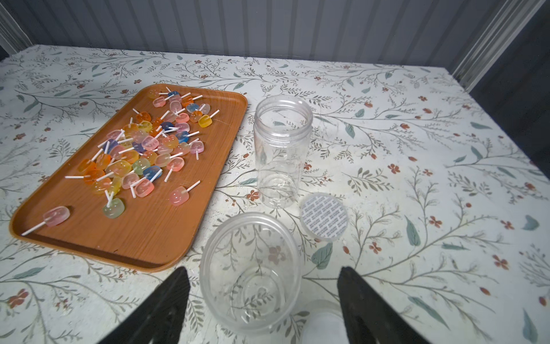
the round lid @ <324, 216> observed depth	8.8 inches
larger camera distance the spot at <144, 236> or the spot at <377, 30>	the spot at <377, 30>
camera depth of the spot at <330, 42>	18.0 inches
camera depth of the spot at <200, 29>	18.6 inches
